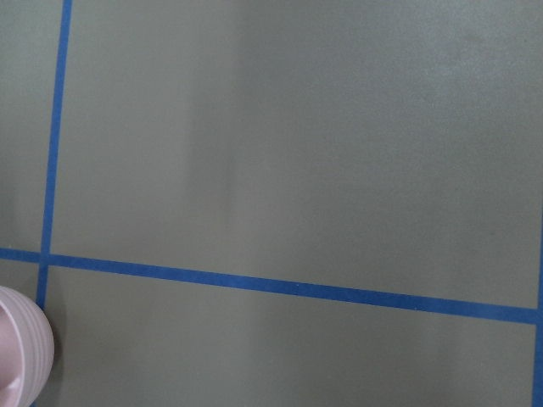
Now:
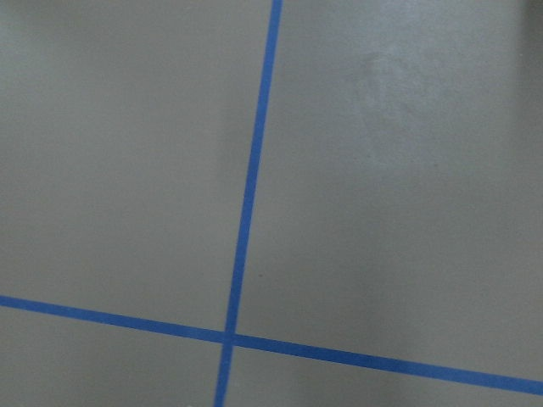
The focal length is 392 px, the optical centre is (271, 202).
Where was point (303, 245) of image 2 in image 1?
out of view
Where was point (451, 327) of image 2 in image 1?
out of view
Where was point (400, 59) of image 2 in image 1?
out of view
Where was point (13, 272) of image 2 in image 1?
[203, 241]
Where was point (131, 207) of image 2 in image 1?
[364, 149]
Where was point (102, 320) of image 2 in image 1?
[336, 298]
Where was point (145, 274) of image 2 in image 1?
[394, 236]
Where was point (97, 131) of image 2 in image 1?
[305, 52]
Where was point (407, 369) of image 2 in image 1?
out of view
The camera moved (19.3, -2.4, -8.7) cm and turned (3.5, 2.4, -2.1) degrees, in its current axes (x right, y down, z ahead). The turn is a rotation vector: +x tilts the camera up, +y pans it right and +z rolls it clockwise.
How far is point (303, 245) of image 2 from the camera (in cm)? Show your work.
Match in image 1: out of view, so can't triangulate
Depth ≈ 34.2 cm
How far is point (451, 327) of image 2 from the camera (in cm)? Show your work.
Match in image 1: out of view, so can't triangulate
Depth ≈ 31.1 cm
